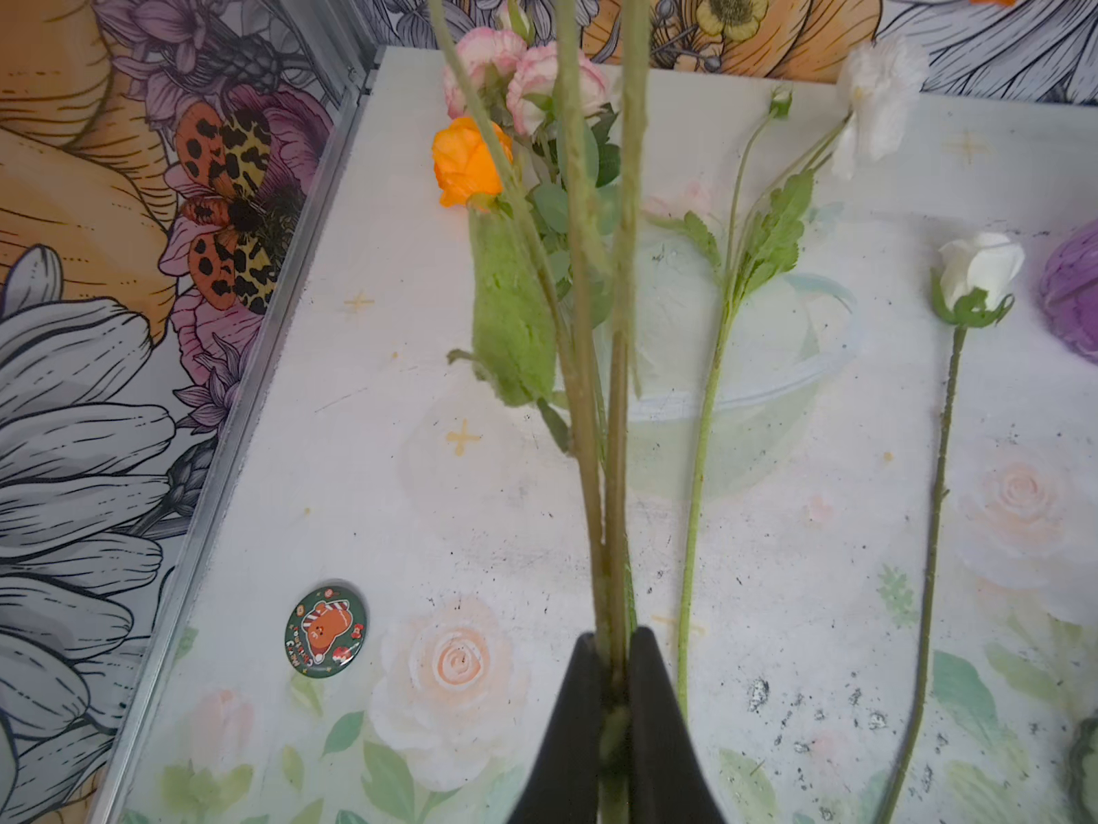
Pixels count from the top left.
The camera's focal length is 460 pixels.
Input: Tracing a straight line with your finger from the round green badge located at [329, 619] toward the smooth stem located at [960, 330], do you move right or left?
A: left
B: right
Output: B
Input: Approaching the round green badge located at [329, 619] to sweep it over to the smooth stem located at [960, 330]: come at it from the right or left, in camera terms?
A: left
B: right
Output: A
